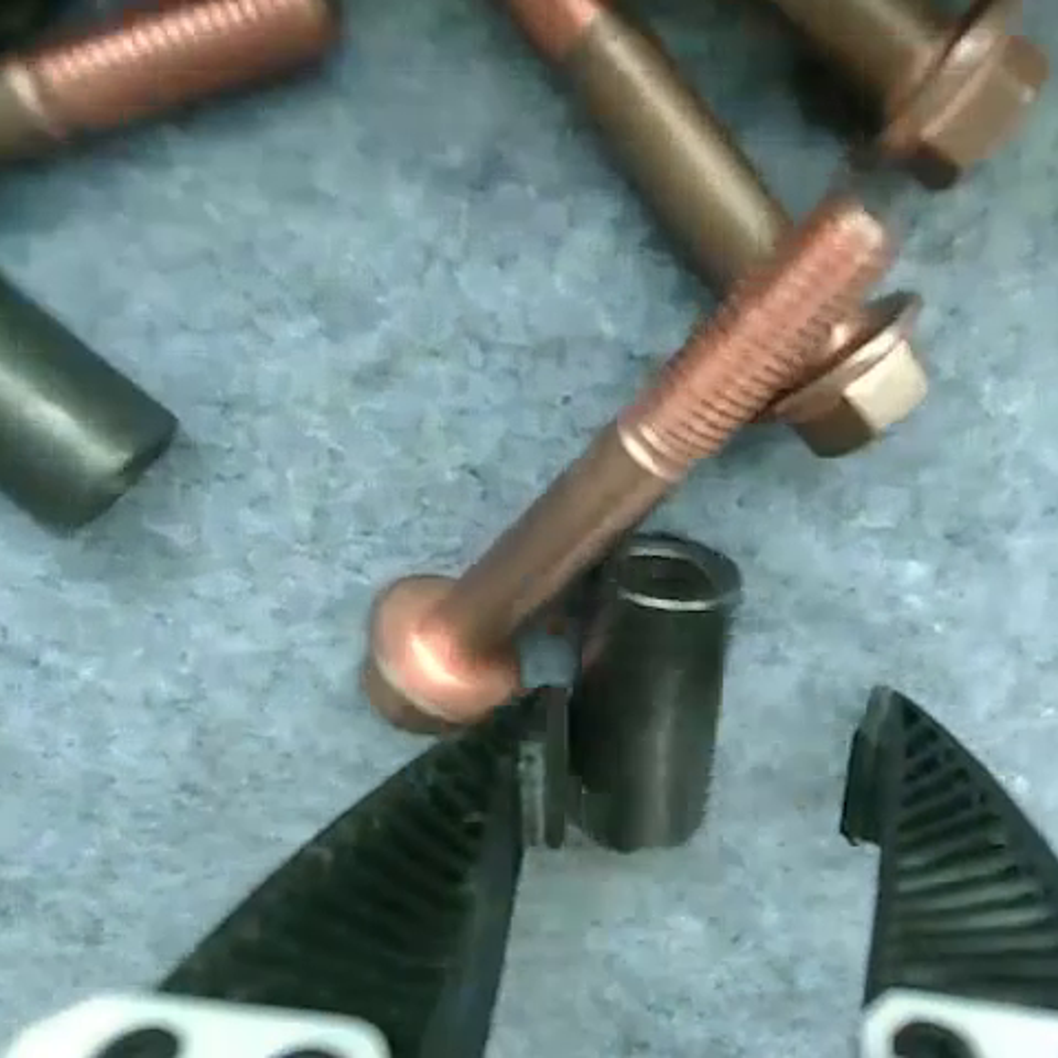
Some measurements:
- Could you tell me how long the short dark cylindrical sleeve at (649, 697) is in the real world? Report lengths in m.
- It measures roughly 0.037 m.
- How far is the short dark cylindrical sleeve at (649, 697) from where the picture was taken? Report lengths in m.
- Approximately 0.110 m.
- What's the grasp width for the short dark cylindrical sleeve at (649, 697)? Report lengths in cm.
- The short dark cylindrical sleeve at (649, 697): about 1.7 cm.
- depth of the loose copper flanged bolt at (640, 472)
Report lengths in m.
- The camera is 0.099 m from the loose copper flanged bolt at (640, 472).
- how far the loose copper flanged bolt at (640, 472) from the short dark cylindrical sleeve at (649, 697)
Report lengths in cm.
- Around 2.7 cm, point to point.
